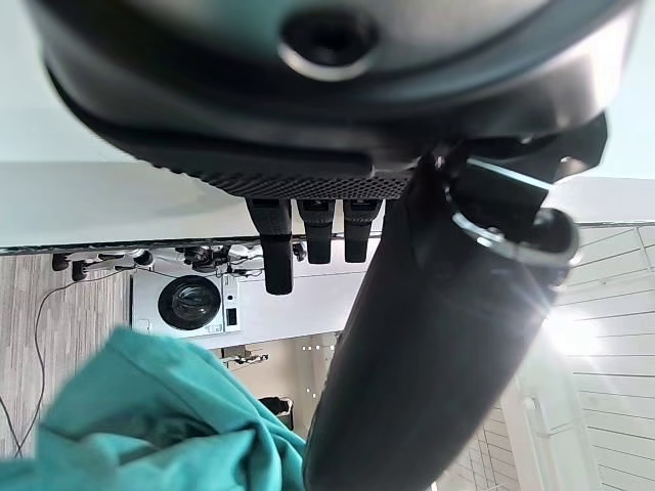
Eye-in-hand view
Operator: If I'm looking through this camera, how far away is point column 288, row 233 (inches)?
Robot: 6.2 inches.
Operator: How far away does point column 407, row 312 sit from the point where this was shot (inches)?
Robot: Roughly 2.5 inches from the viewpoint.
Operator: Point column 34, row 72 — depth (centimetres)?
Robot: Somewhere near 12.2 centimetres.
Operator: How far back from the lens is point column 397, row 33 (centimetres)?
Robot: That's 4.5 centimetres.
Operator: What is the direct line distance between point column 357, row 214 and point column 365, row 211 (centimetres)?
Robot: 0.8 centimetres or so.
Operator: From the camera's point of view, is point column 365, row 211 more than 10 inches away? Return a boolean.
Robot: False
